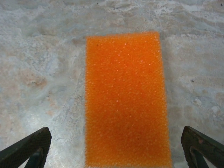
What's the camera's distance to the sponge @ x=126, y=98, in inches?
4.5 in

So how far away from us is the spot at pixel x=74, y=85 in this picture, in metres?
0.141 m

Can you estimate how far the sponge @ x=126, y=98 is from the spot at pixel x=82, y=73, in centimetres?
5.6 cm

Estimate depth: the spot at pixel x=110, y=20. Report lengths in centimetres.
15.1 cm

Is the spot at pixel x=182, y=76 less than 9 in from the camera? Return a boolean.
true

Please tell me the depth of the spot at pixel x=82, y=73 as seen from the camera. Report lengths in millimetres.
143 mm

